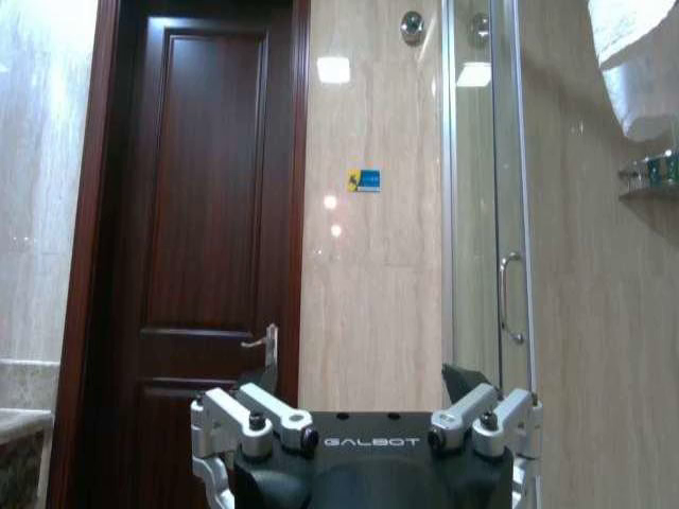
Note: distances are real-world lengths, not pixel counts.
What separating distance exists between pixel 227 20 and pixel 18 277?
1.028 meters

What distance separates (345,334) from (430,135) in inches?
24.40

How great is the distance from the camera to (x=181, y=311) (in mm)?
1254

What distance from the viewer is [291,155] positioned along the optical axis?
48.27 inches

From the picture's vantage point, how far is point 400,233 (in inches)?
47.67

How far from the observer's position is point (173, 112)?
134.4 centimetres

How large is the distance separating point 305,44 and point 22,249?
44.34 inches

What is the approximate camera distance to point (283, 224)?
4.238 ft

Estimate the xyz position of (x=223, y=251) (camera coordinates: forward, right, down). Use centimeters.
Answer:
(128.4, -45.0, -1.9)

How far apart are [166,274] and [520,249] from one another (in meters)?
1.171

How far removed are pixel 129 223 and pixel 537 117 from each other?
1.563 m

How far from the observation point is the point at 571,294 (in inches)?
48.43

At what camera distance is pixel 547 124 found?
4.255 feet

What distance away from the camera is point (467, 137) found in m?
1.218

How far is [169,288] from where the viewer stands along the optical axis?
1.263 m

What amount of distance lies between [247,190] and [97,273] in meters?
0.558

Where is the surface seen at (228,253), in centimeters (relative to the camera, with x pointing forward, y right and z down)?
(128.2, -43.0, -1.4)

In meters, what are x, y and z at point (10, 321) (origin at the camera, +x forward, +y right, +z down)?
(1.147, -1.122, 0.160)
